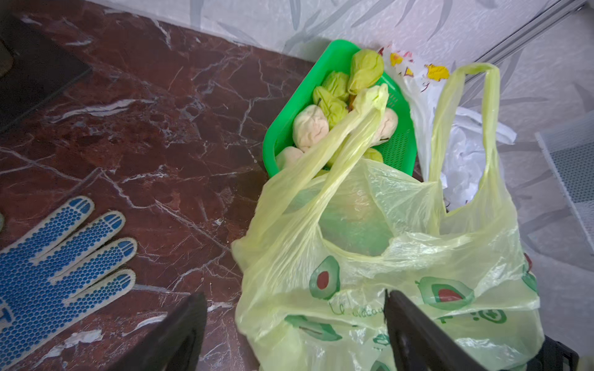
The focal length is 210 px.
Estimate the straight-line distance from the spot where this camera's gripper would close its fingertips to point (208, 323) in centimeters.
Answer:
25.9

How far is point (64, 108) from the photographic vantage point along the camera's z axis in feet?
0.939

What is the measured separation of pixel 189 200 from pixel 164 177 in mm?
48

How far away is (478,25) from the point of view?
554 millimetres

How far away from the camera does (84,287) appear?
241 millimetres

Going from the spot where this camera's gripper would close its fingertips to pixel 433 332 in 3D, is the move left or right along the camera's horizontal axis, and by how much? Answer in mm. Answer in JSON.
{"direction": "right", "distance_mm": 45}

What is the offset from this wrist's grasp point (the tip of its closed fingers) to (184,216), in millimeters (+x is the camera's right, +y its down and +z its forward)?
(-166, -5, 216)

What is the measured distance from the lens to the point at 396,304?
8.4cm

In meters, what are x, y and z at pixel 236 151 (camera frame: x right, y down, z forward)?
(-0.107, -0.057, 0.376)

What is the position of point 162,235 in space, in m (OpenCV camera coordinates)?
(-0.187, 0.067, 0.293)

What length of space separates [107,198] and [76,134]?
0.309ft

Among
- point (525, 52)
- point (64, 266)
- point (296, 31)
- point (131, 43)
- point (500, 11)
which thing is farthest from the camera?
point (525, 52)

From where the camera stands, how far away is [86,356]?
9.08 inches

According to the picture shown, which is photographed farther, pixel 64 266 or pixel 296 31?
pixel 296 31

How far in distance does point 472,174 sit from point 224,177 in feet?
2.036

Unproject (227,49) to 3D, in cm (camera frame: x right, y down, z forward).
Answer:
(-14.1, -26.3, 43.3)

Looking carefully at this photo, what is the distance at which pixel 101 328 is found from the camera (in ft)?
0.792

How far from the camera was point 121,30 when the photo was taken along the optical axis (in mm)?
351

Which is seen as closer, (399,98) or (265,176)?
(265,176)

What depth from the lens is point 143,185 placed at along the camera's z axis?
0.985 feet

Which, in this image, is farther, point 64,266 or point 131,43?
point 131,43

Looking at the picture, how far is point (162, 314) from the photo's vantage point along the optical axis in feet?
0.880

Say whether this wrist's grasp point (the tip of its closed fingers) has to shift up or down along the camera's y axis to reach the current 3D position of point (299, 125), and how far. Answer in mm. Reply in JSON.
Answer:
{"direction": "up", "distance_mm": 150}

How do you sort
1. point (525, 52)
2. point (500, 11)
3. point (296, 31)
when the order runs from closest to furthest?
point (296, 31) < point (500, 11) < point (525, 52)

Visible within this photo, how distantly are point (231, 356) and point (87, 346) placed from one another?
0.536 feet

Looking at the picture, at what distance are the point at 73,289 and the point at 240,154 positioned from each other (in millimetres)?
264

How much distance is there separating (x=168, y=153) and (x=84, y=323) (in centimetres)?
21.8
